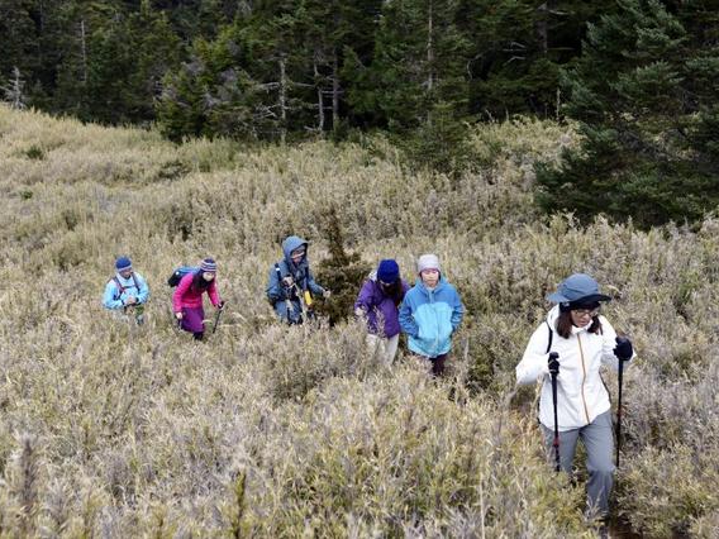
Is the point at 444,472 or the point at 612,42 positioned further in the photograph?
the point at 612,42

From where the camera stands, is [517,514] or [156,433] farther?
[156,433]

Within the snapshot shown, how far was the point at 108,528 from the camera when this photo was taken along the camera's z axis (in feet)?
8.22

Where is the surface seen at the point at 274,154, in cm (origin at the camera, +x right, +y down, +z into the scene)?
(-258, -346, 1787)

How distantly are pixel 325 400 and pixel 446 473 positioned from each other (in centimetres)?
137

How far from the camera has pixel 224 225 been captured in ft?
41.6

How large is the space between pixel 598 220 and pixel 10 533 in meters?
8.50

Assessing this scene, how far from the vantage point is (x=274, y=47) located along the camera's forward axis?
63.7 ft

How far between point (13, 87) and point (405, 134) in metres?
38.9

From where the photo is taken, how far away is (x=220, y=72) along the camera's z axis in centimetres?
2233

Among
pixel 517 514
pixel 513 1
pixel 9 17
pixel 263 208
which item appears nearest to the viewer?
pixel 517 514

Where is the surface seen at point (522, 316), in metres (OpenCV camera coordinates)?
(1.85, 0.54, 6.78)

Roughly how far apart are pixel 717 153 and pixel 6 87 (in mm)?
46779

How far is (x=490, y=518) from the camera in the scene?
2.98 meters

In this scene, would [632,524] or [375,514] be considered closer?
[375,514]

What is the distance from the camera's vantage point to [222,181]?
15.1 meters

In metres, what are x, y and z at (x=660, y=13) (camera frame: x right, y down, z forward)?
(4.83, -4.12, 9.57)

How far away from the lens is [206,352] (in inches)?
229

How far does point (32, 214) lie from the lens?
14.5 metres

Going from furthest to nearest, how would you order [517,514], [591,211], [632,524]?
[591,211] > [632,524] > [517,514]

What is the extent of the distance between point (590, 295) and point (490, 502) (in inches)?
63.5

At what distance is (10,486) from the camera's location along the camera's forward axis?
2379 millimetres

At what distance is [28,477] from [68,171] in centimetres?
1823
